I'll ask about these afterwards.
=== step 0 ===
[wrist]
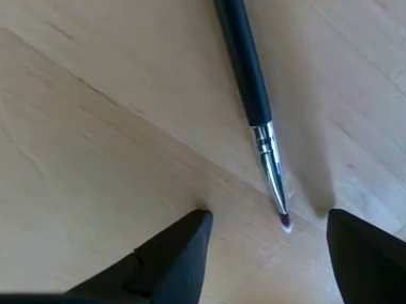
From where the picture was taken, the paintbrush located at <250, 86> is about 3.3 in away.
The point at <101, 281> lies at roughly 2.5 in from the camera.
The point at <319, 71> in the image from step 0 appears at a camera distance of 3.3 in.
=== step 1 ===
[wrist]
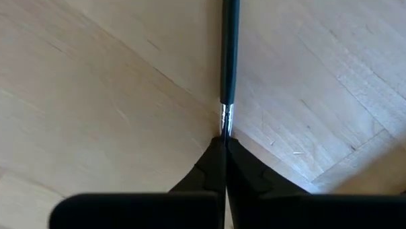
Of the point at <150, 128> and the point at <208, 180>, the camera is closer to the point at <208, 180>.
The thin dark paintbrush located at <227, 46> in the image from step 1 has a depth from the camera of 3.3 in.
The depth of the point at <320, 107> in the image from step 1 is 3.9 in.
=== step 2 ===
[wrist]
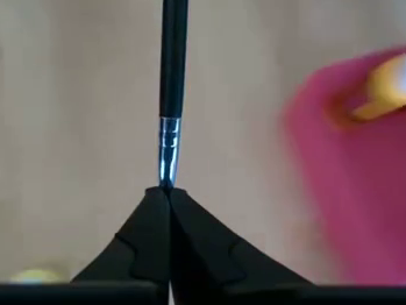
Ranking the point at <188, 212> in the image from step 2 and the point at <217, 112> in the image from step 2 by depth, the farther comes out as the point at <217, 112> in the image from step 2.
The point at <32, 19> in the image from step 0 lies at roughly 3.2 in from the camera.
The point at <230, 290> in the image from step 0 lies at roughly 4.8 in from the camera.
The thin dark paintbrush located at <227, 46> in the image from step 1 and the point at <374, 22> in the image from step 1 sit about 2.2 in from each other.
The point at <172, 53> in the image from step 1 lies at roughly 3.3 in from the camera.
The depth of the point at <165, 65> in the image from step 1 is 3.4 in.
